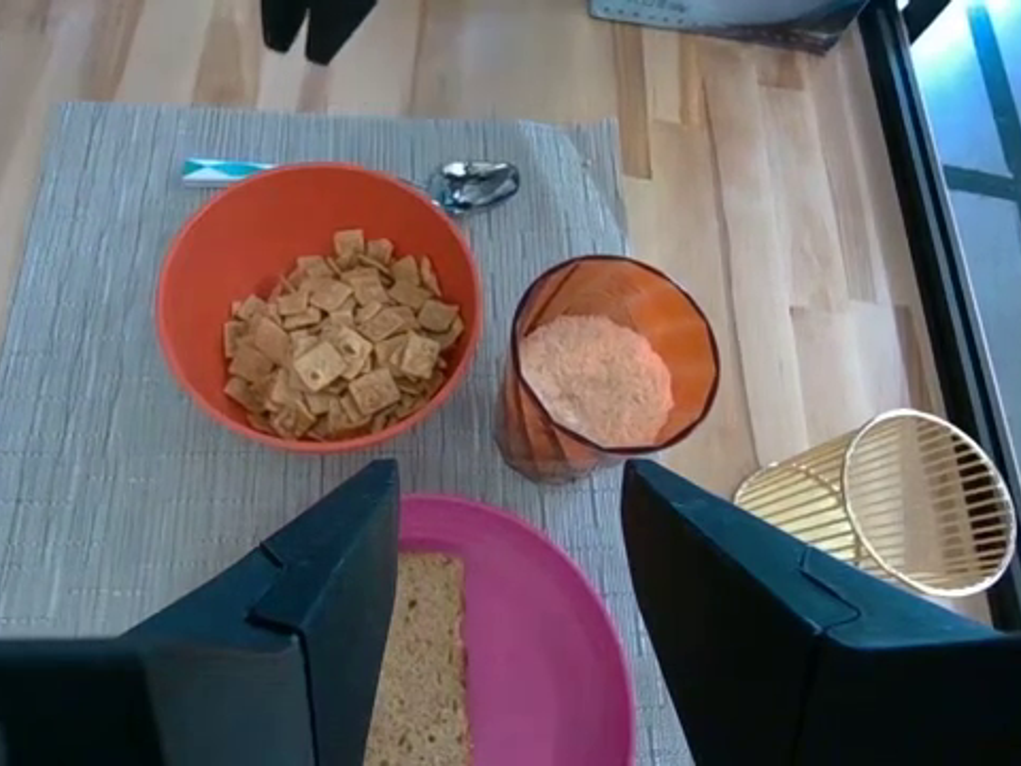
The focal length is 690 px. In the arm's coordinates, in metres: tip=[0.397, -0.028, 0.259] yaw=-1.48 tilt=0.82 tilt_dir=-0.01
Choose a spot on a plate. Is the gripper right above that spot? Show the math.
Plate: pixel (547, 679)
Where the gripper would land: (430, 643)
Offset right in the picture ≈ 0.059 m
Offset up in the picture ≈ -0.015 m
Picture right, in the arm's axes = (cos(yaw), sin(yaw)) = (cos(-1.48), sin(-1.48)) = (0.091, -0.996)
Picture up, in the arm's axes = (-sin(yaw), cos(yaw)) = (0.996, 0.091)
Move = offset right × picture right + offset up × picture up = 0.059 × (0.091, -0.996) + (-0.015) × (0.996, 0.091) = (-0.010, -0.060) m
Target = tip + move = (0.397, -0.028) + (-0.010, -0.060) = (0.387, -0.088) m
Distance to move = √((-0.010)² + (-0.060)²) = 0.061 m
Lined up (within 0.02 m)? 0.061 ≥ 0.02, so no
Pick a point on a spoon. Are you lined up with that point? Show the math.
Spoon: pixel (469, 188)
Where the gripper would land: (430, 643)
Offset right in the picture ≈ 0.018 m
Offset up in the picture ≈ 0.274 m
Picture right, in the arm's axes = (cos(yaw), sin(yaw)) = (cos(-1.48), sin(-1.48)) = (0.091, -0.996)
Picture up, in the arm's axes = (-sin(yaw), cos(yaw)) = (0.996, 0.091)
Move = offset right × picture right + offset up × picture up = 0.018 × (0.091, -0.996) + 0.274 × (0.996, 0.091) = (0.275, 0.007) m
Target = tip + move = (0.397, -0.028) + (0.275, 0.007) = (0.672, -0.021) m
Distance to move = √(0.275² + 0.007²) = 0.275 m
Lined up (within 0.02 m)? 0.275 ≥ 0.02, so no
